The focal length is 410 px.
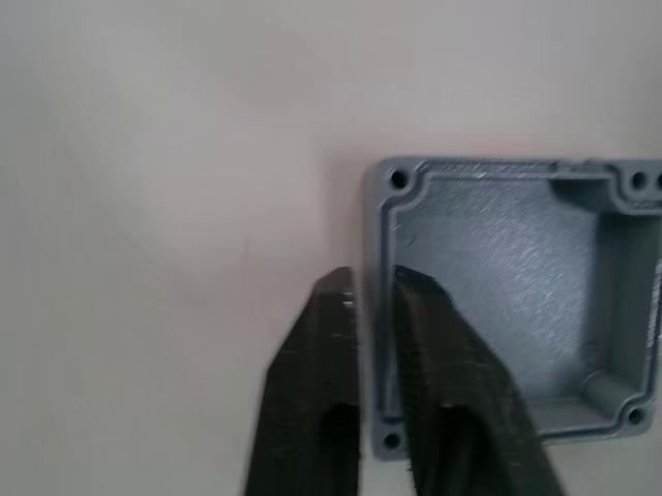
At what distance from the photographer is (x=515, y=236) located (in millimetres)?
101

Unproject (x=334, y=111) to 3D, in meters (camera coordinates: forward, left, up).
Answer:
(0.100, -0.001, 0.033)

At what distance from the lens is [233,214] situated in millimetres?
102

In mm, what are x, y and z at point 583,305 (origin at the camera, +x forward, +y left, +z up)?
(105, -65, -15)

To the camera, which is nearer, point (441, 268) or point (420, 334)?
point (420, 334)

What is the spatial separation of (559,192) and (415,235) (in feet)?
0.123

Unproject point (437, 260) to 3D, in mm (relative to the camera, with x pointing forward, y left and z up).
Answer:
(101, -26, -3)

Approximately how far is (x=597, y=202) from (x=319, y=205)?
6.6 cm

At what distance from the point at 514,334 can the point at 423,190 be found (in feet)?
0.155

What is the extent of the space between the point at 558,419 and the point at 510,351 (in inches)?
0.77

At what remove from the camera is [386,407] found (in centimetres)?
9.4

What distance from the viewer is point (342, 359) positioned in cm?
6.5

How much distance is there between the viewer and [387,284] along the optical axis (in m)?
0.090

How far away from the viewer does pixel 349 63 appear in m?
0.099

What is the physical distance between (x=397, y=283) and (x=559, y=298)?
0.156ft

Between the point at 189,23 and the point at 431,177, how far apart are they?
6.7 centimetres

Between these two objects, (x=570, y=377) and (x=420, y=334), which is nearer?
(x=420, y=334)

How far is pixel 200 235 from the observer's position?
0.335 ft

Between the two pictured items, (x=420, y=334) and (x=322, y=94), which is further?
(x=322, y=94)

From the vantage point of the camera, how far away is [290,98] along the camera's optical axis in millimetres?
99

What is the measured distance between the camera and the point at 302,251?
4.10 inches
